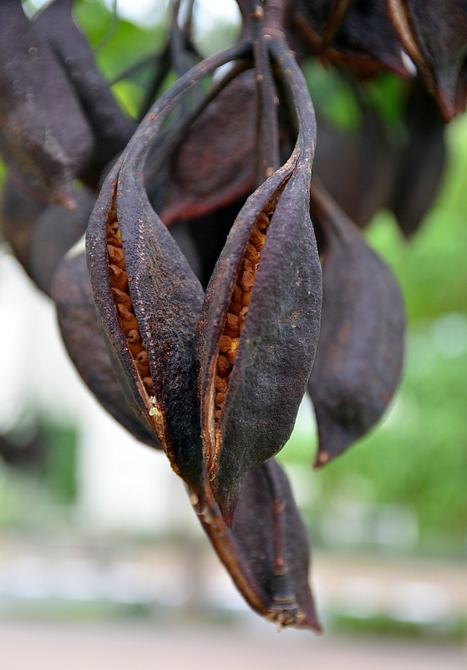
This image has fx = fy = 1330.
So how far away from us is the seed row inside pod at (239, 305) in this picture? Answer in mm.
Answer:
The camera is 383 mm from the seed row inside pod at (239, 305).
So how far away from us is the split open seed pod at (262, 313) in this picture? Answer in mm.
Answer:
The camera is 369 mm from the split open seed pod at (262, 313).
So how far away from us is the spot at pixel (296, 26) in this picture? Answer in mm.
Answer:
The camera is 528 mm from the spot at pixel (296, 26).
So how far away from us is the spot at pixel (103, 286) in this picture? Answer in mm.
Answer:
The camera is 394 mm from the spot at pixel (103, 286).
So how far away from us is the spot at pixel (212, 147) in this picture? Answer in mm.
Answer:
The camera is 509 mm from the spot at pixel (212, 147).
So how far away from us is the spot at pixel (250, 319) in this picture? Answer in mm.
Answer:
The camera is 368 mm from the spot at pixel (250, 319).
